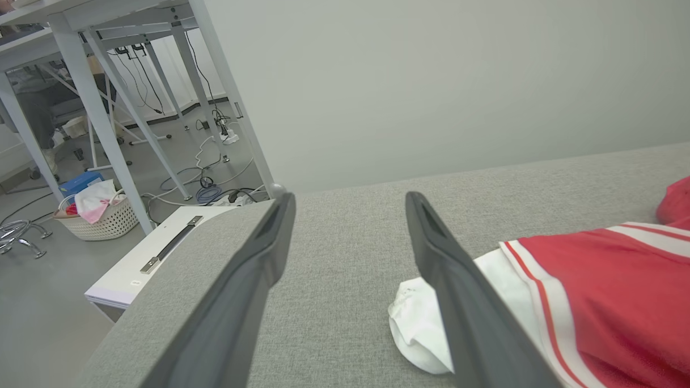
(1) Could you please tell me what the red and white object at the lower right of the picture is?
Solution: It is a piece of red and white fabric that looks like a garment.
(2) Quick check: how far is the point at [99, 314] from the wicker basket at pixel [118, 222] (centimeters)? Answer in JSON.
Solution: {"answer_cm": 39.7}
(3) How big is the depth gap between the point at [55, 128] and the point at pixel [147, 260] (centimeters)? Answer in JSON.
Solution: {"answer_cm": 109.8}
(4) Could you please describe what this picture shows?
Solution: Two dark gripper fingers reach over a grey fabric-like surface with red and white cloth on the right, while a pale panel stands behind and table legs, cables and a basket are visible on the left.
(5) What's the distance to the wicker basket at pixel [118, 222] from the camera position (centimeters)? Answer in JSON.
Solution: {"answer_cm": 106.6}
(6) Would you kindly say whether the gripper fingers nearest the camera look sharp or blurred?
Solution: The gripper fingers look blurred.
